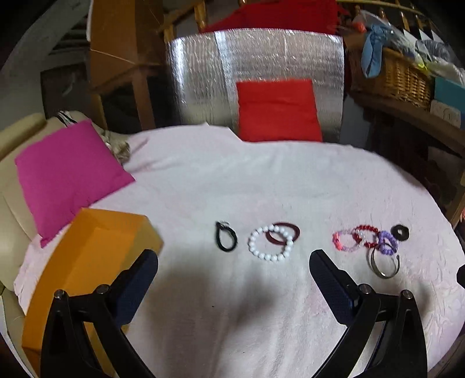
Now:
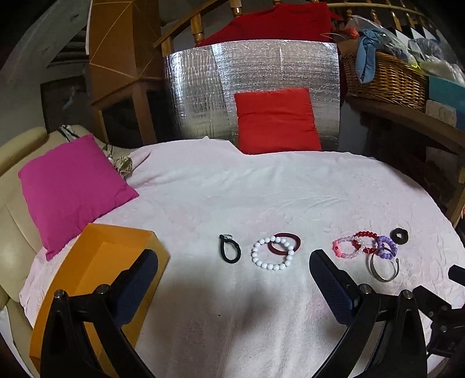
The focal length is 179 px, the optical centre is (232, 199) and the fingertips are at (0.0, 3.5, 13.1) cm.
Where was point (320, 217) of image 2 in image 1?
[321, 209]
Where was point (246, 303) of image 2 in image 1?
[241, 295]
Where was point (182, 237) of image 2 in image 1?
[177, 224]
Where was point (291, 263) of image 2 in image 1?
[289, 254]
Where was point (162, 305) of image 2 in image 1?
[155, 295]
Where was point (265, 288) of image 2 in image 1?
[261, 280]
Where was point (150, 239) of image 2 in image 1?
[143, 224]
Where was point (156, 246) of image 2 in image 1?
[149, 231]
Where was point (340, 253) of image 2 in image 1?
[340, 246]
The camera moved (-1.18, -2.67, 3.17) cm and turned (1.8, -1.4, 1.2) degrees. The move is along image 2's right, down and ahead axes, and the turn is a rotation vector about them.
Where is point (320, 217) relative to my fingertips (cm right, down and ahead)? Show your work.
Match in image 1: (321, 209)
Lens distortion: too large to triangulate
Estimated depth ~ 32.5 cm
Right of the camera ~ 17.7 cm
Down from the camera ~ 3.6 cm
From the fingertips = (right, down, depth) - fingertips = (17.7, 3.6, 32.5) - (0.0, 3.5, 13.1) = (17.7, 0.1, 19.4) cm
Between the fingers? no
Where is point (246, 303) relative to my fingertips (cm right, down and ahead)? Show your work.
Match in image 1: (241, 295)
Lens distortion: too large to triangulate
Estimated depth ~ 21.0 cm
Right of the camera ~ 1.9 cm
Down from the camera ~ 13.8 cm
From the fingertips = (right, down, depth) - fingertips = (1.9, 13.8, 21.0) - (0.0, 3.5, 13.1) = (1.9, 10.3, 7.9) cm
Between the fingers? no
